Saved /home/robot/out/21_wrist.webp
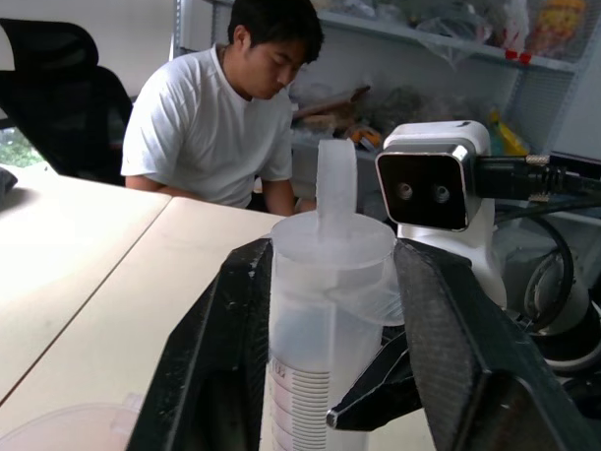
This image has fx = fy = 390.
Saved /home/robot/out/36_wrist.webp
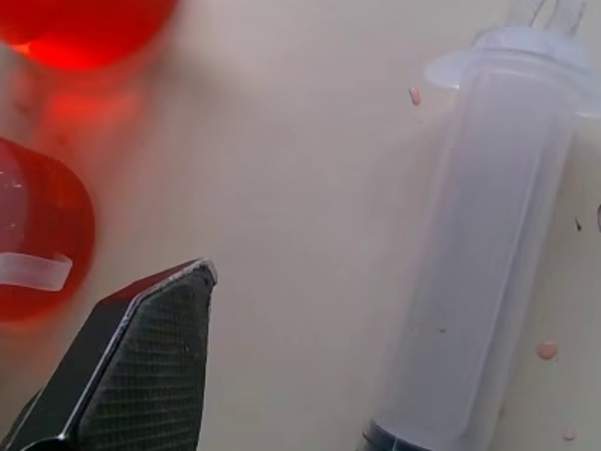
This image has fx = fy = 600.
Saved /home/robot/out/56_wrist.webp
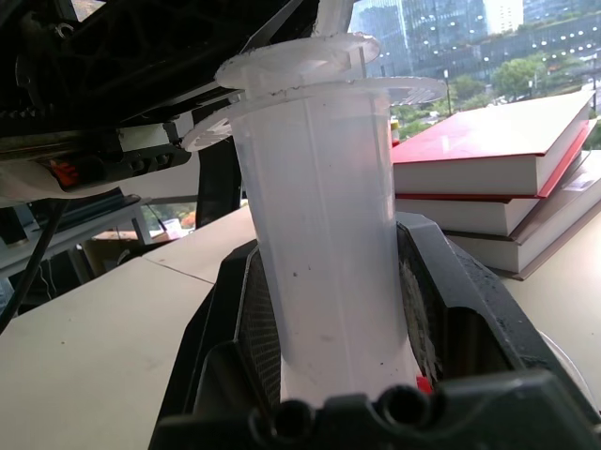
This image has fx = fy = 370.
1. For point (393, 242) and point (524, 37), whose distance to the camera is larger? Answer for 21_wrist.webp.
point (524, 37)
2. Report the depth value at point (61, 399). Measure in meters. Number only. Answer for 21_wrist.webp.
0.300
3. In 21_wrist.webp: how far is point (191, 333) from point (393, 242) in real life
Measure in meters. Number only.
0.073
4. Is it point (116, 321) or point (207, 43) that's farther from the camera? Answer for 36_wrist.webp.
point (207, 43)
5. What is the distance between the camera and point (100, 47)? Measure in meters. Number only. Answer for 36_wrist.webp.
0.234
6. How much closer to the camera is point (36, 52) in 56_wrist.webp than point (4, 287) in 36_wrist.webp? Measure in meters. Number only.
0.109
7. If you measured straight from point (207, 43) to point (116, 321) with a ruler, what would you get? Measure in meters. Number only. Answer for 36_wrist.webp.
0.174
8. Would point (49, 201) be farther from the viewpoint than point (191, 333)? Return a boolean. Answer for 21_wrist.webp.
true
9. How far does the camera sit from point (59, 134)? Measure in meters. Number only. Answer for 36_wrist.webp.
0.241
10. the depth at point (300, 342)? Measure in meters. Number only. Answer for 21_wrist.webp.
0.117
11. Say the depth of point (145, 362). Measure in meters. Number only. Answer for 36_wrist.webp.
0.076
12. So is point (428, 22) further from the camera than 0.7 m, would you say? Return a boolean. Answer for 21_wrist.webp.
true
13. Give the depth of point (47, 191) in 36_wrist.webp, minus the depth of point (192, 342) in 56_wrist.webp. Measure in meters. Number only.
0.145
